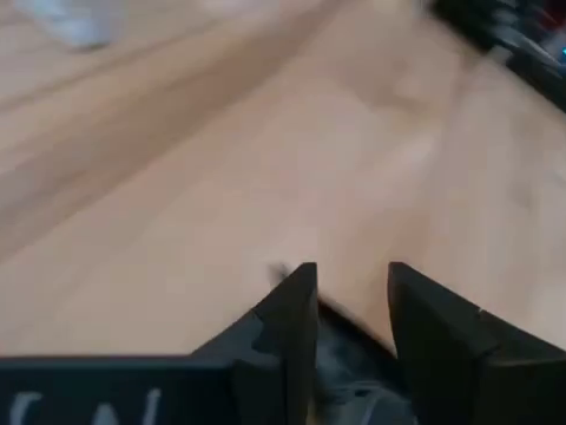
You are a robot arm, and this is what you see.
Question: Compute the depth of pixel (480, 116) in camera coordinates.
Answer: 32.4 centimetres

Question: how far away is pixel (342, 325) from the camera in this shot
Answer: 15.3 centimetres

Question: I'd like to know which is nearer the camera: pixel (143, 298) or pixel (37, 48).
Answer: pixel (143, 298)

